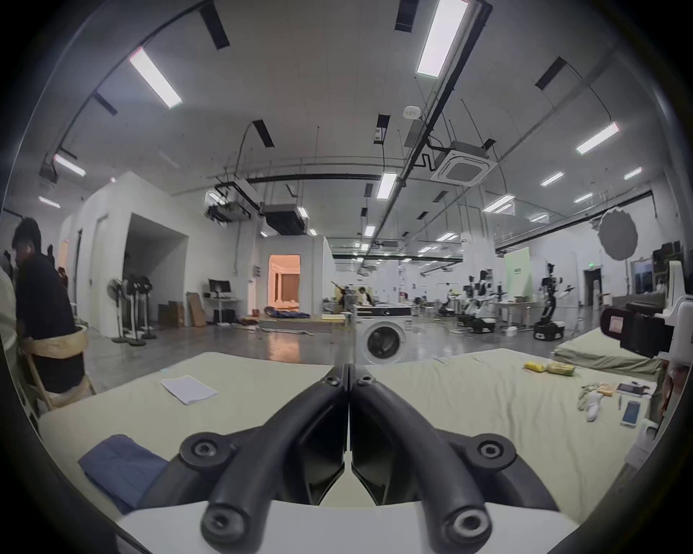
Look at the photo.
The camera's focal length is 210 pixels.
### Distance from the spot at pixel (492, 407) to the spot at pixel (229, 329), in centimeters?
557.8 centimeters

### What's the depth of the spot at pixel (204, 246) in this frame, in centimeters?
490.0 centimeters

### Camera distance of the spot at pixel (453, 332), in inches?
184.8 inches

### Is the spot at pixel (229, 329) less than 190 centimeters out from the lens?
No

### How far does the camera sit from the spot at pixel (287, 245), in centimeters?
704.3 centimeters

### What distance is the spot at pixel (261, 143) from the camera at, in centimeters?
489.5 centimeters

